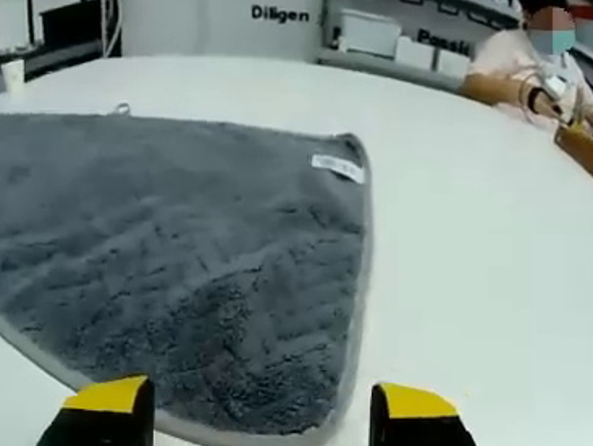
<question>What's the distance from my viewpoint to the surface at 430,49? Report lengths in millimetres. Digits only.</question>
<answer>1884</answer>
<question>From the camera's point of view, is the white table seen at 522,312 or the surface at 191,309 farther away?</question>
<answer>white table seen at 522,312</answer>
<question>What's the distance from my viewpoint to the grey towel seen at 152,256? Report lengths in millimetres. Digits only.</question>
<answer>193</answer>
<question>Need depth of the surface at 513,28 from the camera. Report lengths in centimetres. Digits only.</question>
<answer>195.8</answer>
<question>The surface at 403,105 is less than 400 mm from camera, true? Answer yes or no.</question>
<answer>No.</answer>
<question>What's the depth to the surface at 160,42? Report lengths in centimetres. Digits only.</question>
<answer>236.0</answer>
